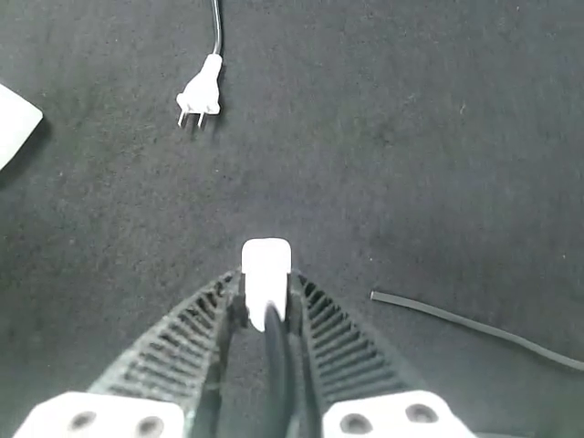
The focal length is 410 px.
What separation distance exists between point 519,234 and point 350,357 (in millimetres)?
180

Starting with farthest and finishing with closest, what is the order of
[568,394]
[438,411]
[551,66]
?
[551,66] → [568,394] → [438,411]

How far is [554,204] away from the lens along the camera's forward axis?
0.229m

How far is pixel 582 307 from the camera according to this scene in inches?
8.71

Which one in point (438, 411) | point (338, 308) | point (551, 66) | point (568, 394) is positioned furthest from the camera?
point (551, 66)

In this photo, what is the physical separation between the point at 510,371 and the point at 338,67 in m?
0.191

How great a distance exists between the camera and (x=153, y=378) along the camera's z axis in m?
0.083

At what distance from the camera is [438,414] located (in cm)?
7.5

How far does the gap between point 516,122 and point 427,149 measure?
5.3 cm

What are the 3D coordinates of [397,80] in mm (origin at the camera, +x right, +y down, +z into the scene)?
(64, -76, 241)

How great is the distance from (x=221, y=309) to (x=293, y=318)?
2.0 cm

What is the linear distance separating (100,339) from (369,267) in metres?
0.152

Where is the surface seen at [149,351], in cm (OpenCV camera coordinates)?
(-3.0, 3.0, 8.9)

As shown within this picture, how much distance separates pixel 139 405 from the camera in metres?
0.075

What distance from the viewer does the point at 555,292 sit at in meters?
0.222

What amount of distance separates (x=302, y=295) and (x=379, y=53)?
0.184m

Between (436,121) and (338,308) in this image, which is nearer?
(338,308)

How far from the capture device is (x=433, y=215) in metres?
0.229

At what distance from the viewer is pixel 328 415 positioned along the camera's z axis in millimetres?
74

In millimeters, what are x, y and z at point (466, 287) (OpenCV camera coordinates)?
(96, 40, 223)

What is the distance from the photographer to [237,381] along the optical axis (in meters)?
0.220

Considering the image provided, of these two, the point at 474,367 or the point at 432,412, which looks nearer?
the point at 432,412

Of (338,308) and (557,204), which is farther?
(557,204)
